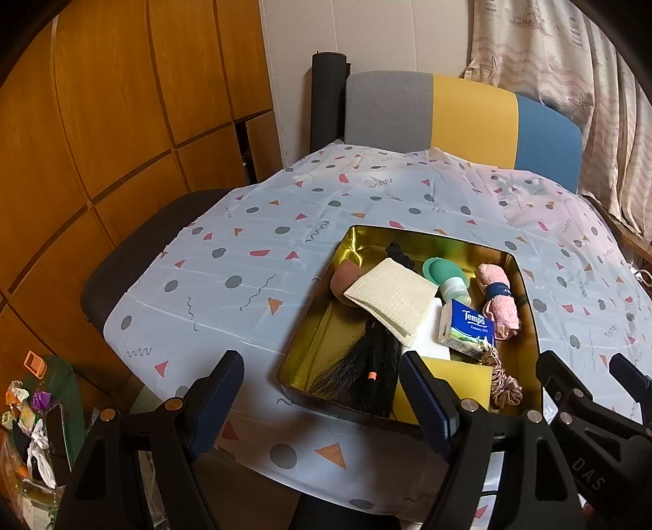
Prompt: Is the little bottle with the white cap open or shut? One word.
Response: Shut

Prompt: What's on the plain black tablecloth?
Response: It's not black, it's whitish with small coloured shapes; a tray of items is on it.

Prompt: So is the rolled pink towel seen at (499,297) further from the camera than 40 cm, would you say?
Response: no

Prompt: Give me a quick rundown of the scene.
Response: A shiny tray of small household items sits on a table with a patterned cover, with black gripper parts in the foreground. Behind it are a multicoloured chair back or cushion and a pale curtain. Wood panelling runs along the left, with some clutter in the lower corner.

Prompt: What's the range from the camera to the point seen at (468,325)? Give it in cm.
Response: 24.1

